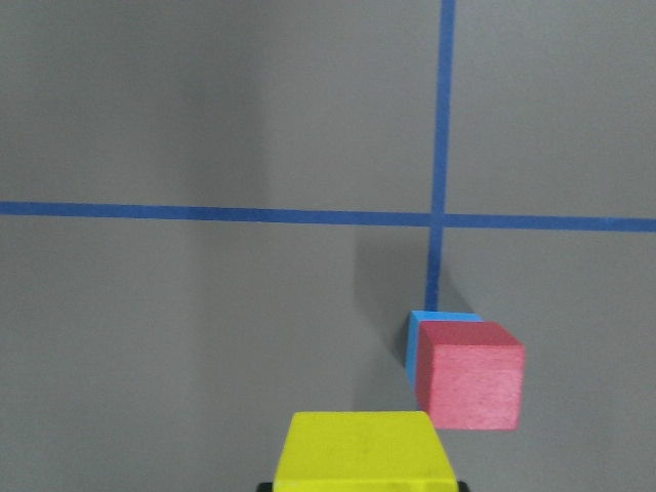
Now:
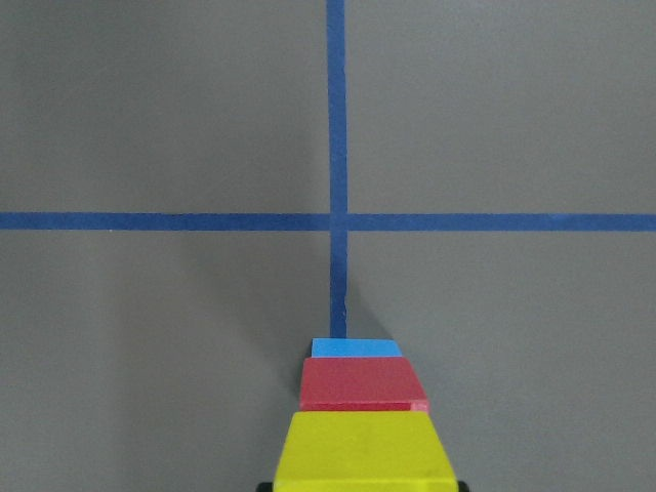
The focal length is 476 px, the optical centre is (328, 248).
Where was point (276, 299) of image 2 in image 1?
[383, 279]
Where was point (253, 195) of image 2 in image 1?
[371, 196]
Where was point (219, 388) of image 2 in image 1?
[334, 349]
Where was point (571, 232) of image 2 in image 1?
[619, 232]
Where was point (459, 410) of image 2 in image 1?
[524, 372]
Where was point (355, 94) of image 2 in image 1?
[455, 120]
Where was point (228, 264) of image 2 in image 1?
[347, 250]
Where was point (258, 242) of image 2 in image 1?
[372, 233]
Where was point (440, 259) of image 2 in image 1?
[515, 251]
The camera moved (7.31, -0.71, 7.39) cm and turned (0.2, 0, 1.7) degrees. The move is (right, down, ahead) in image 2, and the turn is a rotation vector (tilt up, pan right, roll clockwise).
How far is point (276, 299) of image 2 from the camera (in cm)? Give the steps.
Same point in image 1: (383, 279)
Lens distortion: small
With the camera's turn undone = (383, 279) rotated by (-0.2, 0, -1.7) degrees = (384, 279)
Shift in x = 384 − 276 = 108 px
Pixels from centre = 384 − 328 = 56 px
Depth = (focal length × move right − pixels from centre × move ahead) ÷ shift = (476 × 7.31 − 56 × 7.39) ÷ 108 = (3479.56 − 413.84) ÷ 108 = 3065.72 ÷ 108 = 28.4 cm
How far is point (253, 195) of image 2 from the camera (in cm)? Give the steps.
Same point in image 1: (371, 196)
Lens distortion: small
With the camera's turn undone = (371, 196) rotated by (-0.2, 0, -1.7) degrees = (369, 196)
Shift in x = 369 − 253 = 116 px
Pixels from centre = 369 − 328 = 41 px
Depth = (focal length × move right − pixels from centre × move ahead) ÷ shift = (476 × 7.31 − 41 × 7.39) ÷ 116 = (3479.56 − 302.99) ÷ 116 = 3176.57 ÷ 116 = 27.4 cm
